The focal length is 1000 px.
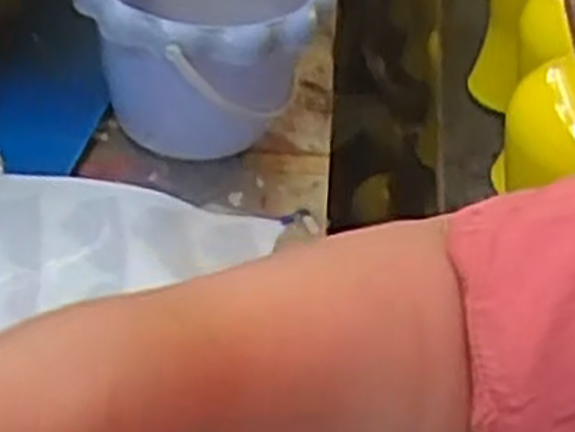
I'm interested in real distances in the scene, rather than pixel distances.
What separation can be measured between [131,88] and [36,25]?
0.573 ft

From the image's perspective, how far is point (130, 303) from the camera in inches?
10.21

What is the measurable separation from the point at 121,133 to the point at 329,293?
0.40 m

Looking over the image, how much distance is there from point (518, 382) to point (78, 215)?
0.34 m

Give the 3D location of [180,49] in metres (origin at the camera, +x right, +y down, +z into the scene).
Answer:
(-0.060, -0.093, 0.555)

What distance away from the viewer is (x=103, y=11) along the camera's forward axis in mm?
569

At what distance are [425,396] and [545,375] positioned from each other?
3.6cm

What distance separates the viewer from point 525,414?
0.31 meters

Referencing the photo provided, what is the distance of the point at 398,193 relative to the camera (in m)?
1.28

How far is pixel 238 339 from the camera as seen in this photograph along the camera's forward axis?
261 mm

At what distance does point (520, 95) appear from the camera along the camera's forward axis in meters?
0.61

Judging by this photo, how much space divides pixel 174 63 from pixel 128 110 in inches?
3.08

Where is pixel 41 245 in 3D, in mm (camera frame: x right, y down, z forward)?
(-140, 17, 561)

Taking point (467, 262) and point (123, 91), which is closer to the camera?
point (467, 262)

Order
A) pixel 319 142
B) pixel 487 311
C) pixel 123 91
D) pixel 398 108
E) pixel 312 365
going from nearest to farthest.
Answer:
1. pixel 312 365
2. pixel 487 311
3. pixel 123 91
4. pixel 319 142
5. pixel 398 108

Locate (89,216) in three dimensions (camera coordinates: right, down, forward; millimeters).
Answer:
(-116, 1, 582)

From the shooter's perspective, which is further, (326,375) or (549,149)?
(549,149)

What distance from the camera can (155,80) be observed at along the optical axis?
1.916 ft

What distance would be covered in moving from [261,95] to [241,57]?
0.119 feet

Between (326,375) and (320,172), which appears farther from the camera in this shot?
(320,172)

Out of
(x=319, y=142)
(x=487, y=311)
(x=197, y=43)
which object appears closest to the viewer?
(x=487, y=311)

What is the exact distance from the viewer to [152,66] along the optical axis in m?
0.57

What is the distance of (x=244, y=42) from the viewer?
1.839 feet
